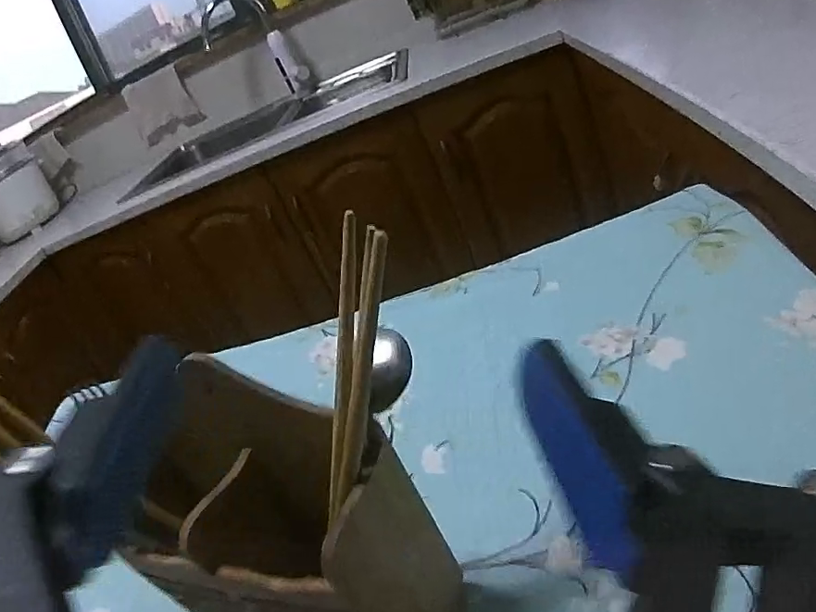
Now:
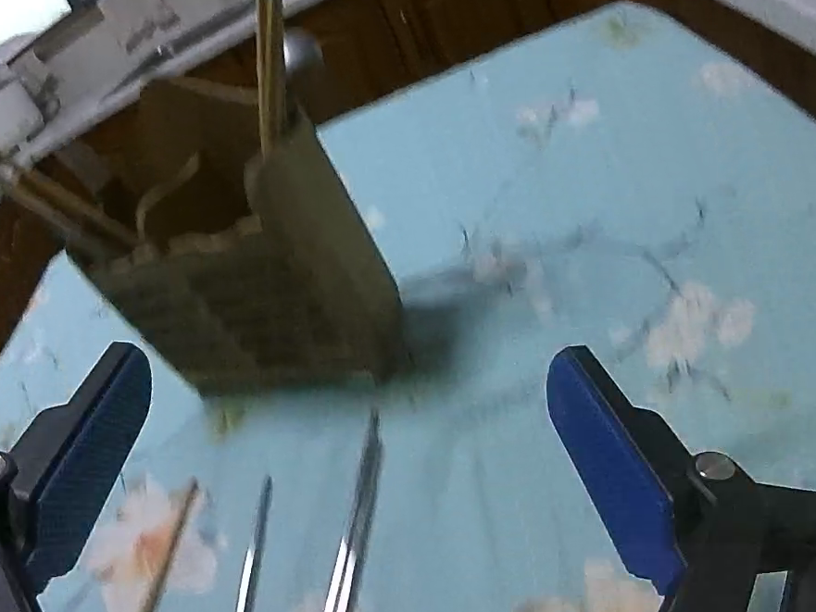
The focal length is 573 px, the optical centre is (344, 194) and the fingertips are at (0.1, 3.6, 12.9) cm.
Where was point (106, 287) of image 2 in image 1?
[136, 560]
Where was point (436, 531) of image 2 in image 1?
out of view
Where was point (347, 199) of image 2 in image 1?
[428, 522]
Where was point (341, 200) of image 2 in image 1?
[420, 529]
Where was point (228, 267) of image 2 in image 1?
[289, 603]
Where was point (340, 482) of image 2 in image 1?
out of view
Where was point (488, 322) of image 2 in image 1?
out of view
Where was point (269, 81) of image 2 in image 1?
[349, 421]
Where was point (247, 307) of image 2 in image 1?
out of view
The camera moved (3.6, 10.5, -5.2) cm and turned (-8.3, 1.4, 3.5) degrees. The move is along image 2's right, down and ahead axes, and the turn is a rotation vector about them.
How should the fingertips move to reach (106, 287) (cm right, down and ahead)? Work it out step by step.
Same point in image 1: (136, 560)
Lens distortion: too large to triangulate
Estimated depth ≈ 30.7 cm
Right of the camera ≈ -13.8 cm
Down from the camera ≈ 5.4 cm
Offset = (right, down, depth) - fingertips = (-13.8, 5.4, 30.7) - (0.1, 3.6, 12.9) = (-13.9, 1.8, 17.8) cm
Between the fingers? no
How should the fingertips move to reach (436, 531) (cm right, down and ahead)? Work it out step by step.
Same point in image 1: out of view, so can't triangulate
Estimated depth ≈ 20.6 cm
Right of the camera ≈ 3.8 cm
Down from the camera ≈ 14.0 cm
Offset = (right, down, depth) - fingertips = (3.8, 14.0, 20.6) - (0.1, 3.6, 12.9) = (3.7, 10.4, 7.7) cm
Between the fingers? no
